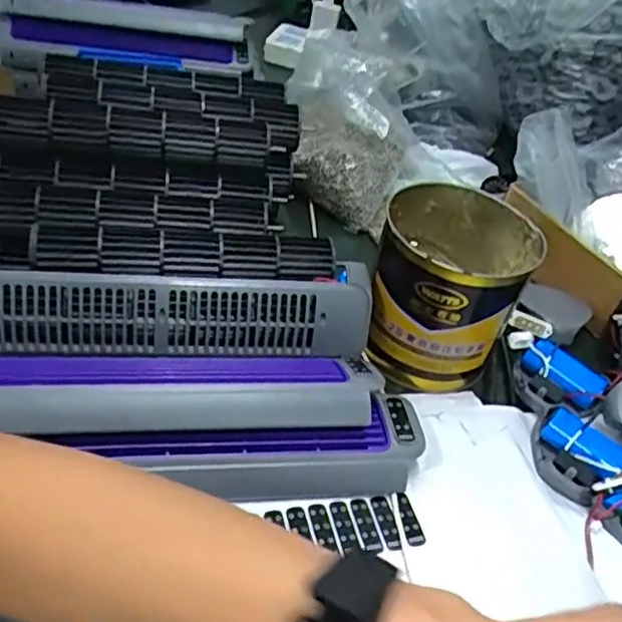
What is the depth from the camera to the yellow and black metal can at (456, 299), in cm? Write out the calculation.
Edge pixels: (451, 183), (451, 391)
True size across the view ≈ 16.9 cm
Apparent size = 391 − 183 = 208 px
Focal length ≈ 650 px
Distance from the camera = focal length × true size ÷ apparent size = 650 × 16.9 ÷ 208 = 52.8 cm
